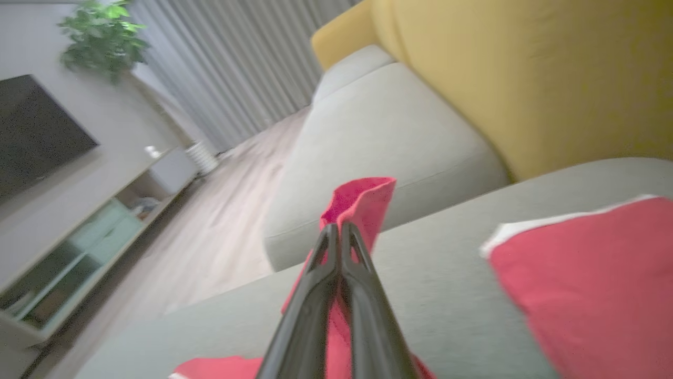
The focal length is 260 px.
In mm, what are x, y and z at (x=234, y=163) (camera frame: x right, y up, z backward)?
(-1157, 524, -2926)

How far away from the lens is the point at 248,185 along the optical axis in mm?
2097

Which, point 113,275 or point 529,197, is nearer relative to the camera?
point 529,197

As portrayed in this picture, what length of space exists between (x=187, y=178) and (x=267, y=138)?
97.3cm

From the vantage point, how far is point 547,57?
12.45 inches

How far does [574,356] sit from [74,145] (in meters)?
3.088

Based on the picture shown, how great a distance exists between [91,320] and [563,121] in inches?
97.28

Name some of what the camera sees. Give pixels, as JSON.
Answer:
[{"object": "red garment", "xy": [363, 202]}]

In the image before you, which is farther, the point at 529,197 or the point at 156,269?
the point at 156,269

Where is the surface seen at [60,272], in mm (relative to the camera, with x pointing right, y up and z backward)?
(-1796, -408, -1596)

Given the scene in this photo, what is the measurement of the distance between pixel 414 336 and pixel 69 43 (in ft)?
12.626

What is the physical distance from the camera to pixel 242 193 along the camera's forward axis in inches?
78.73

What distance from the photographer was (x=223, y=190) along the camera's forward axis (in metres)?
2.316

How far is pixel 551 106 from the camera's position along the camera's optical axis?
1.157 feet

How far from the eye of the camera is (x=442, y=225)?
1.124 feet

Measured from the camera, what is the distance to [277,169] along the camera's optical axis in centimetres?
204.6

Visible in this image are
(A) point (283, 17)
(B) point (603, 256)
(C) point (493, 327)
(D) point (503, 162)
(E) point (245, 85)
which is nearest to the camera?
(B) point (603, 256)

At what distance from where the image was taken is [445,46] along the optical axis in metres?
0.614
